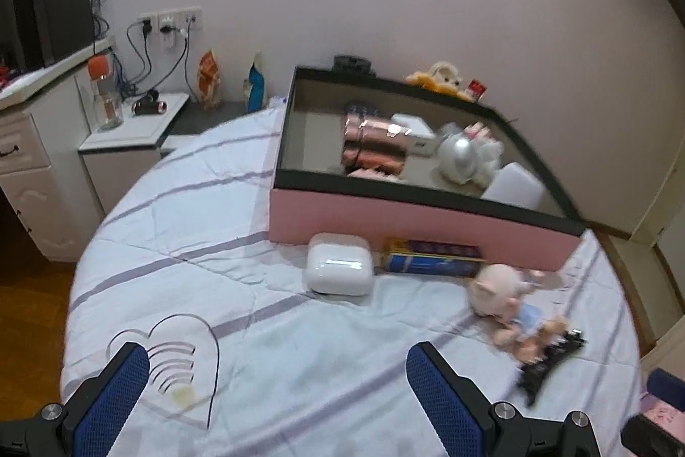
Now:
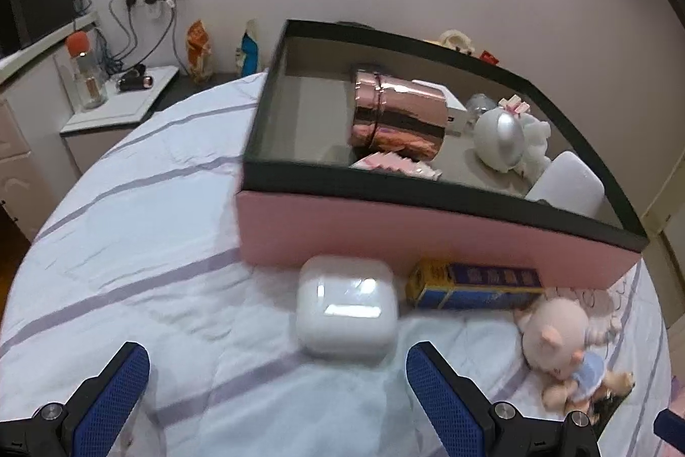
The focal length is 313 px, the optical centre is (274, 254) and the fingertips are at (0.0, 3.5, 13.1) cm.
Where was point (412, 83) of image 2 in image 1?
[390, 119]
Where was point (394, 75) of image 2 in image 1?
[378, 111]
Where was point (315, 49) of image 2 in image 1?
[317, 90]
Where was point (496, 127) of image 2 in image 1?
[453, 150]
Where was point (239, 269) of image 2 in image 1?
[267, 243]
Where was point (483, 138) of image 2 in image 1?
[444, 158]
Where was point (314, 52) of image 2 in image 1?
[316, 93]
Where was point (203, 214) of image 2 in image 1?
[240, 209]
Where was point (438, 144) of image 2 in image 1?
[404, 164]
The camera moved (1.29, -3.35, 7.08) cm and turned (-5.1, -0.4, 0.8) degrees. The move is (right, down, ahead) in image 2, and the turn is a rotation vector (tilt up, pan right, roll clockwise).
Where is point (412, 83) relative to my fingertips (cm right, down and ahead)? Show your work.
In image 1: (390, 119)
Lens distortion: too large to triangulate
Depth by eye ≈ 14.3 cm
Right of the camera ≈ 7.7 cm
Down from the camera ≈ -9.5 cm
From the fingertips = (right, down, depth) − fingertips = (7.7, -9.5, 14.3) − (0.0, 3.5, 13.1) = (7.7, -13.0, 1.2) cm
Between the fingers? no
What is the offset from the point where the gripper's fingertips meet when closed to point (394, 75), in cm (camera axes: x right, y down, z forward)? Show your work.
In image 1: (378, 111)
Lens distortion: too large to triangulate
Depth by eye ≈ 24.8 cm
Right of the camera ≈ 11.5 cm
Down from the camera ≈ -17.2 cm
From the fingertips = (right, down, depth) − fingertips = (11.5, -17.2, 24.8) − (0.0, 3.5, 13.1) = (11.5, -20.7, 11.7) cm
Between the fingers? no
